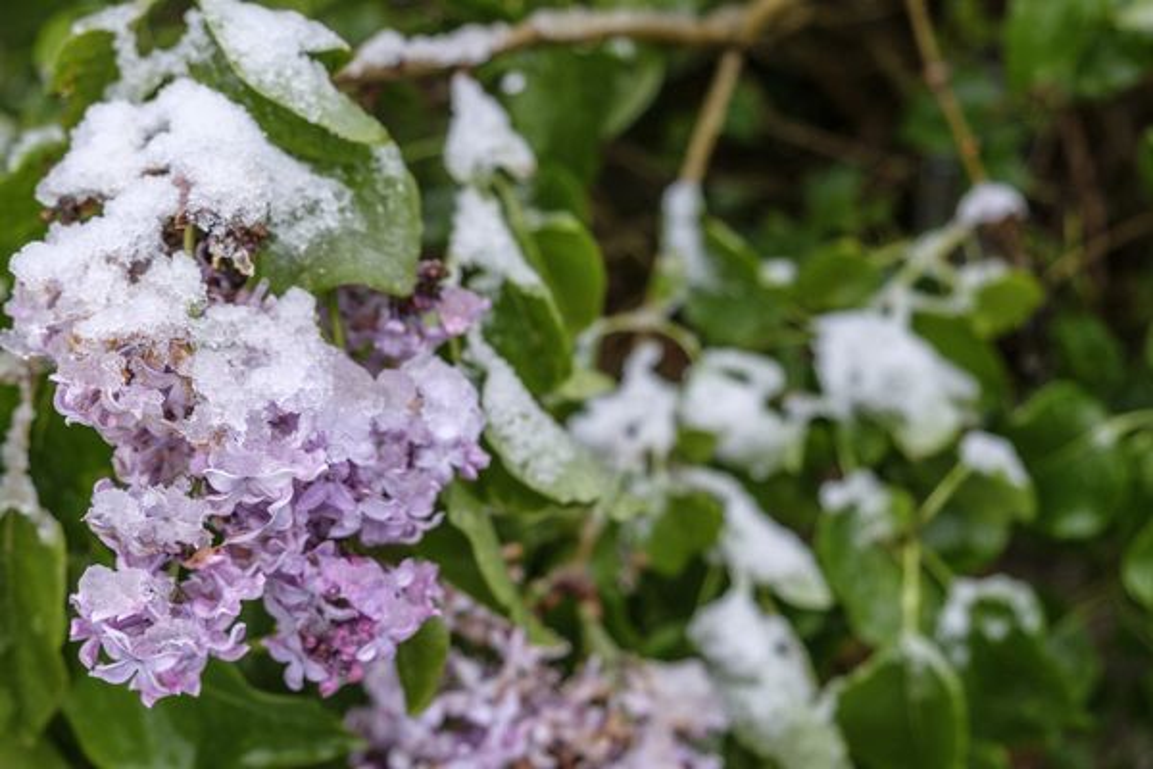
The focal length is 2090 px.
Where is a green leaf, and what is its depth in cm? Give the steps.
Location: (358, 233)
Opposite edges: (277, 289), (414, 183)
Size in the image = sqrt((414 - 277)^2 + (289 - 183)^2) = 173 px
Actual size ≈ 4.2 cm
Distance from the camera = focal length * actual size / size in the image = 2090 * 4.2 / 173 = 50.7 cm
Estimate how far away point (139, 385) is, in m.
0.44
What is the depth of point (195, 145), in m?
0.48
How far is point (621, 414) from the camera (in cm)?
73.7
